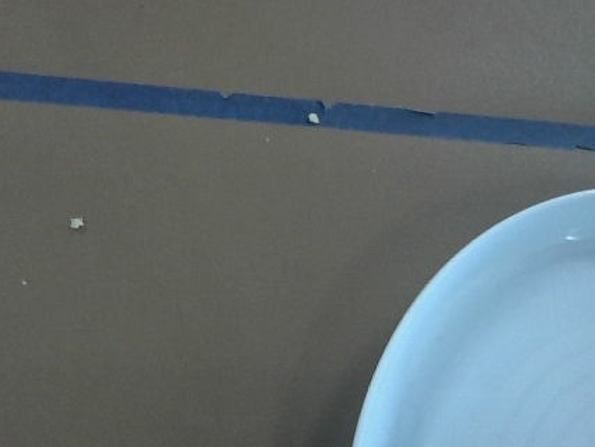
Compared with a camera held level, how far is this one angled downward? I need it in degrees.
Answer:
Around 71 degrees
